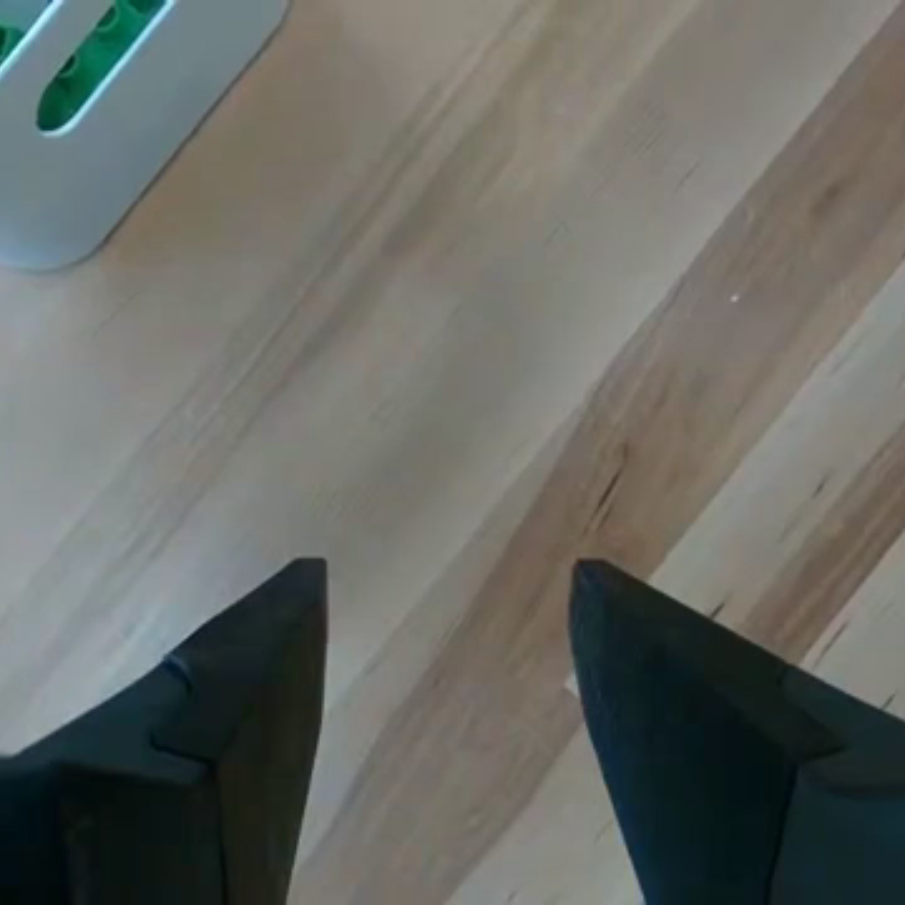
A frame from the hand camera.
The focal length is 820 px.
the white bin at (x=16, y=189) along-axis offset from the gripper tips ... 9.6 centimetres
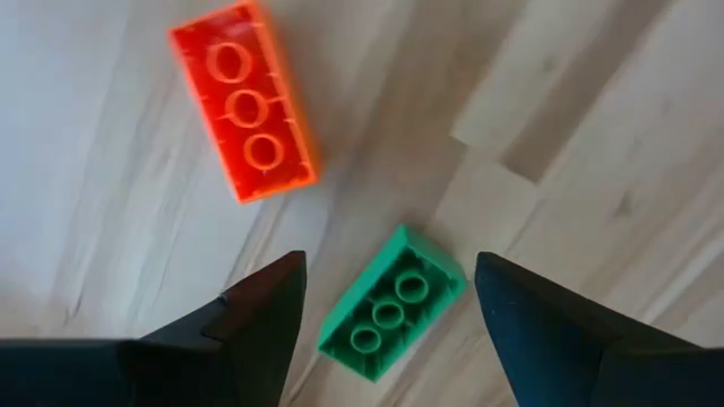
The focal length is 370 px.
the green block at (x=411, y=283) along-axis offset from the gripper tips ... 3.8 centimetres
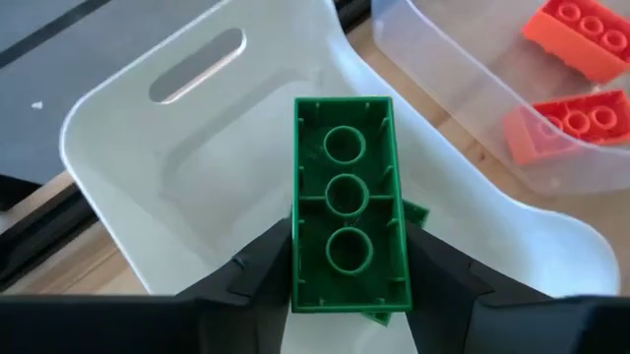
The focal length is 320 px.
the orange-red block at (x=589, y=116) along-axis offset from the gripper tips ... 9.3 centimetres
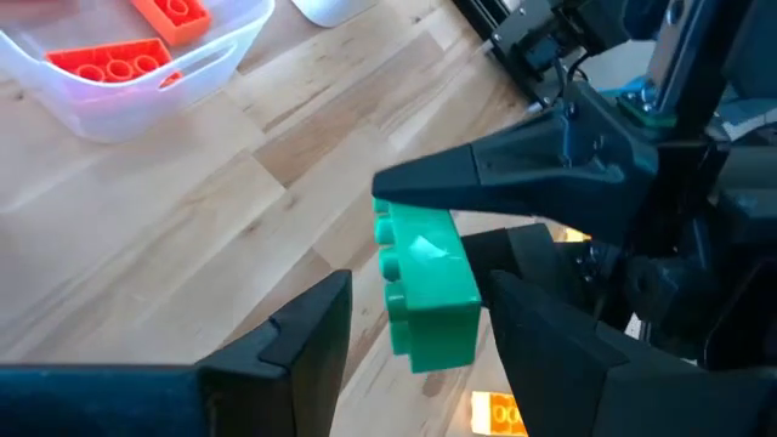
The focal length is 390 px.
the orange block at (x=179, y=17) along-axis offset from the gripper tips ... 21.3 centimetres
